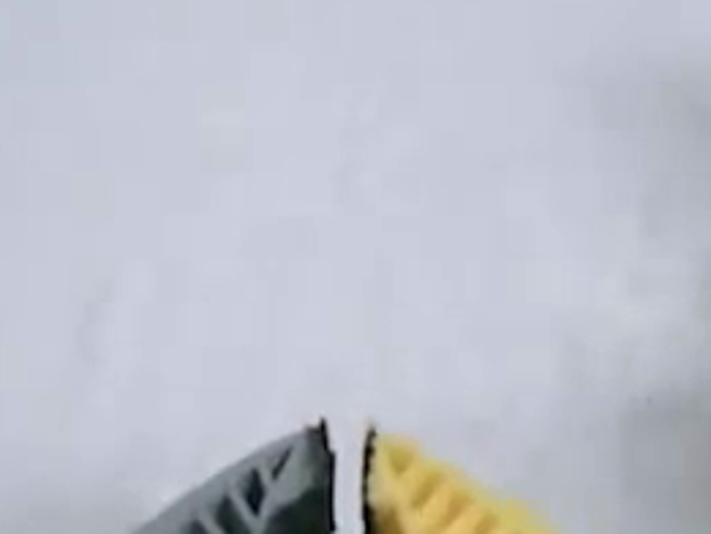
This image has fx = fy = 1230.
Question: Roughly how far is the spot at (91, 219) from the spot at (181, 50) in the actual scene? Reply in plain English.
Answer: As the crow flies, the spot at (91, 219) to the spot at (181, 50) is 6.6 cm.

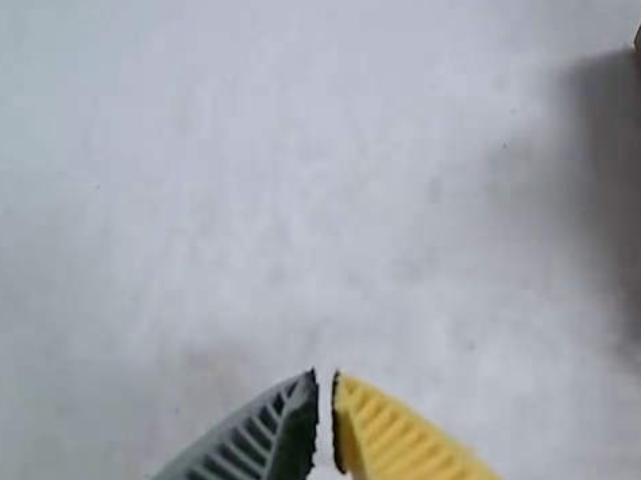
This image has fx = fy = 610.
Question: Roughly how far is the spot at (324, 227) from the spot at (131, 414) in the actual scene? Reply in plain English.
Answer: As the crow flies, the spot at (324, 227) to the spot at (131, 414) is 8.8 cm.

